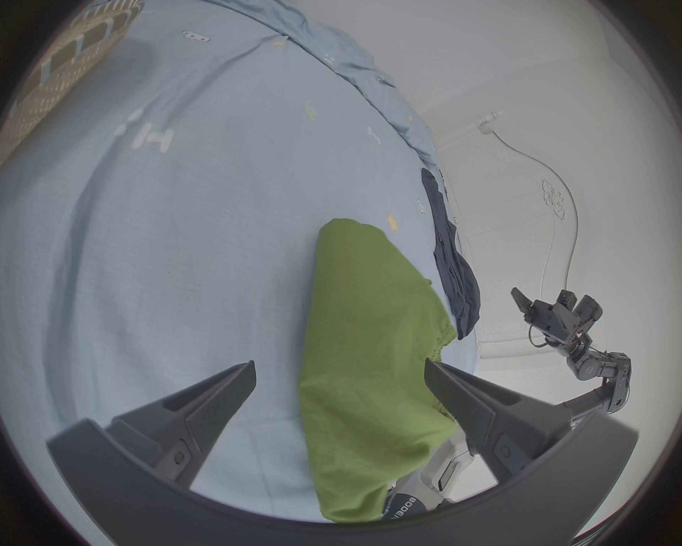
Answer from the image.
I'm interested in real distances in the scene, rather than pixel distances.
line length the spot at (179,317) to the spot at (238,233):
7 cm
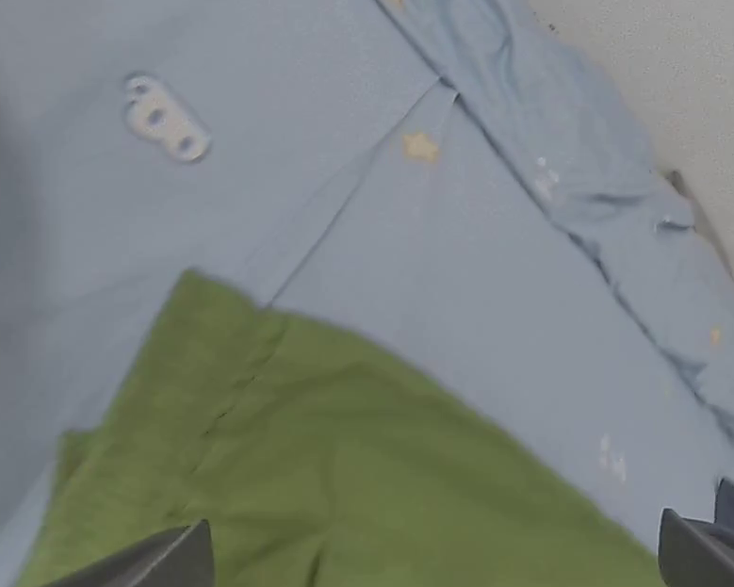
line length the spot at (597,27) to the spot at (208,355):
148 cm
